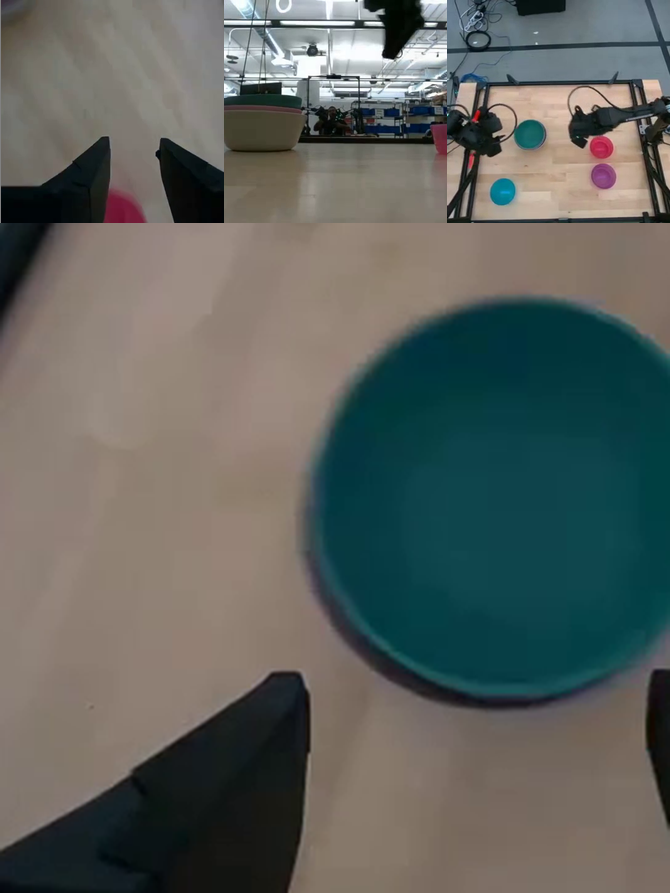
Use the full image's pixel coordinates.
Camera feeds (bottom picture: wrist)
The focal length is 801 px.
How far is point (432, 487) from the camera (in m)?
0.331
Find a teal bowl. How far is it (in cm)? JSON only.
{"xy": [513, 495], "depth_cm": 33.0}
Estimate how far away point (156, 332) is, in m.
0.455
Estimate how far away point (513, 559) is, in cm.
32.3
